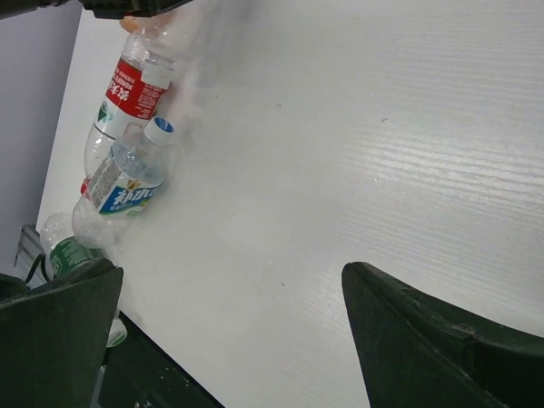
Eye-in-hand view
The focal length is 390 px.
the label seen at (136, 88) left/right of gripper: left
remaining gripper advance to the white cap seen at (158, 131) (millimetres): 270
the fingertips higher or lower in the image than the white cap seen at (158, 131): lower
